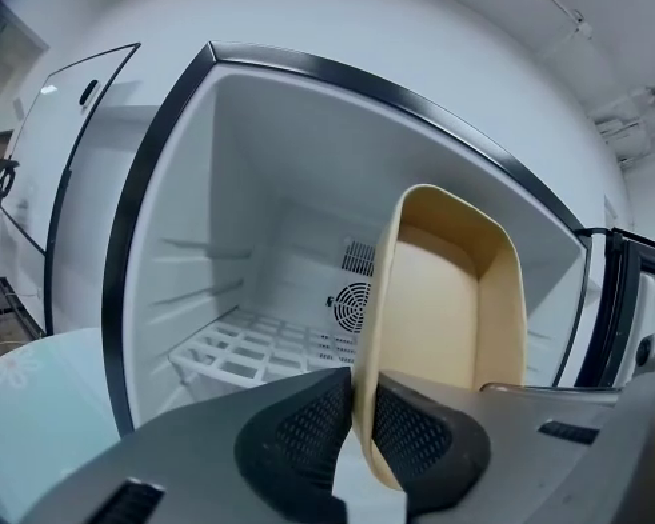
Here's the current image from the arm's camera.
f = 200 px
Q: Estimate the camera's range to the point at x=478, y=358. In cm, please. Round it.
A: Approx. 12 cm
Q: Depth check: which is nearer the camera, the point at x=240, y=255 or the point at x=427, y=159?
A: The point at x=427, y=159
Q: Who is nearer to the camera, the point at x=224, y=226 or the point at x=278, y=311?
A: The point at x=224, y=226
Q: Estimate the extra distance from the camera to the point at x=199, y=290 compared with the point at x=479, y=135. In cm, please. Round it.
A: Approx. 7 cm
Q: The point at x=240, y=255 is how far from the point at x=224, y=226 in cm? Round it.
A: Approx. 7 cm
Q: Distance from the point at x=278, y=311 to the point at x=427, y=159 in cm? Round it.
A: Approx. 27 cm
